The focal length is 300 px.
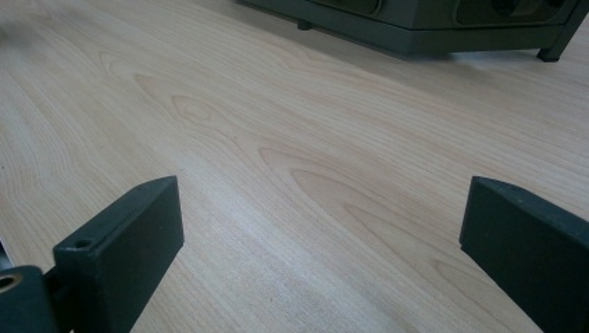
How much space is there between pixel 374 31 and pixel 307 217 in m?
0.198

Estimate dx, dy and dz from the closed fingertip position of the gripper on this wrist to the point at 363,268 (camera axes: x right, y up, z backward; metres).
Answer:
(0.023, -0.040, -0.026)

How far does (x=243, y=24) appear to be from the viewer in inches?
13.38

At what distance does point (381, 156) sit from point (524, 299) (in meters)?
0.122

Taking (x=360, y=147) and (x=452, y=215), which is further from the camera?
(x=360, y=147)

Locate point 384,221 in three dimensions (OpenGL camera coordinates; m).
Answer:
(0.046, -0.028, -0.155)

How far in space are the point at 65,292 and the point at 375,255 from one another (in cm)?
12.0

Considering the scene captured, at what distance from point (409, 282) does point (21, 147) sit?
0.252 metres

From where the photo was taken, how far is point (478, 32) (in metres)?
0.248

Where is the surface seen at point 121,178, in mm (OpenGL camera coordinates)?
(-103, -7, -180)

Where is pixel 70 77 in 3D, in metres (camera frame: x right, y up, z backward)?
(-0.200, 0.080, -0.267)

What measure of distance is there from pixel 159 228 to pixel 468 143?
19.1 centimetres

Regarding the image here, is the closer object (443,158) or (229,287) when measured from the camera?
(229,287)

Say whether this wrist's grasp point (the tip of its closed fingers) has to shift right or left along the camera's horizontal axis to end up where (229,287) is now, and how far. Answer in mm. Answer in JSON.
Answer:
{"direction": "left", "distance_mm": 37}

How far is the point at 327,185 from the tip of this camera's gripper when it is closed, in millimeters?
62

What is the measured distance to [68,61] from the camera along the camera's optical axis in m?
0.287

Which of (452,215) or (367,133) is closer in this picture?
(452,215)

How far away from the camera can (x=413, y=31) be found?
249 millimetres

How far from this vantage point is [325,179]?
17.6 centimetres

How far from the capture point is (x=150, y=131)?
0.211 meters

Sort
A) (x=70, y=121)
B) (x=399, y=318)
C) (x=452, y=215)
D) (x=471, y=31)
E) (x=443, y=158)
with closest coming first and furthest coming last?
1. (x=399, y=318)
2. (x=452, y=215)
3. (x=443, y=158)
4. (x=70, y=121)
5. (x=471, y=31)

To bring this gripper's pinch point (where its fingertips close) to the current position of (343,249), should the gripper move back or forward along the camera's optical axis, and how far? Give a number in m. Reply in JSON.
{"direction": "forward", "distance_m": 0.033}

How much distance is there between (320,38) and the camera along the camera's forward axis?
0.310 m

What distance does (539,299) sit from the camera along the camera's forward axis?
0.070 meters

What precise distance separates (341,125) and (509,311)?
13.6 centimetres

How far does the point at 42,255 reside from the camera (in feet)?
0.478

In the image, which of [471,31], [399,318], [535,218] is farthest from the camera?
[471,31]
